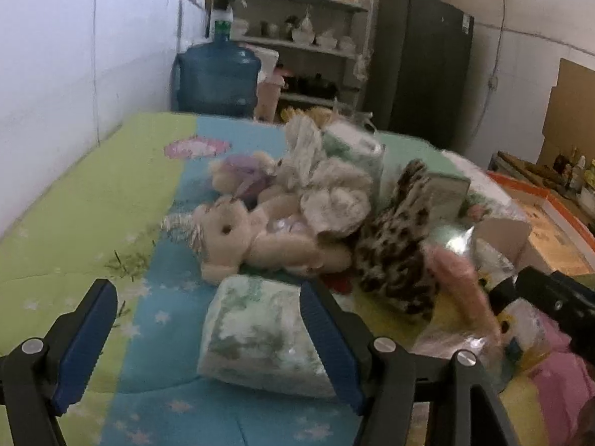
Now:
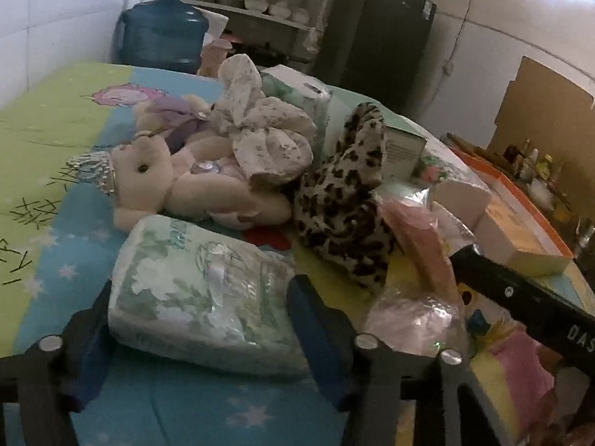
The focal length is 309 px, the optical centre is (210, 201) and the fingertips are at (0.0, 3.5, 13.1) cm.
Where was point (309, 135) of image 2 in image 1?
[366, 188]
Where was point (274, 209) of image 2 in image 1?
[338, 259]
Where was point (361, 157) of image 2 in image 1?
[412, 217]
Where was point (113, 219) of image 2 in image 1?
[201, 273]
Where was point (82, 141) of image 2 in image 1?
[162, 198]
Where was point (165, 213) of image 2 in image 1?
[245, 267]
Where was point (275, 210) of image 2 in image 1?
[338, 259]
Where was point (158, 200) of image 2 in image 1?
[239, 256]
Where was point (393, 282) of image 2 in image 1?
[437, 318]
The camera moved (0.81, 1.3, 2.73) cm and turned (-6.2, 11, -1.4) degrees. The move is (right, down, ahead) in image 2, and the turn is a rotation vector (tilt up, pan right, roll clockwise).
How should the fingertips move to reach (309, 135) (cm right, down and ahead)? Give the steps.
In image 1: (366, 188)
Lens distortion: too large to triangulate
Depth ≈ 17.3 cm
Right of the camera ≈ 5.8 cm
Down from the camera ≈ -3.9 cm
From the fingertips = (right, down, depth) − fingertips = (5.8, -3.9, 17.3) − (0.0, 3.5, 13.1) = (5.8, -7.4, 4.2) cm
Would the fingertips close on that exact spot? no
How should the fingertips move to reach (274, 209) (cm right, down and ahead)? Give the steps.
In image 1: (338, 259)
Lens distortion: too large to triangulate
Depth ≈ 16.0 cm
Right of the camera = (x − centre x) × depth ÷ focal length = (274 − 210) × 16.0 ÷ 309 = 3.3 cm
Down from the camera = (y − centre y) × depth ÷ focal length = (209 − 201) × 16.0 ÷ 309 = 0.4 cm
From the fingertips = (right, down, depth) − fingertips = (3.3, 0.4, 16.0) − (0.0, 3.5, 13.1) = (3.3, -3.1, 2.9) cm
Would the fingertips close on that exact spot? no
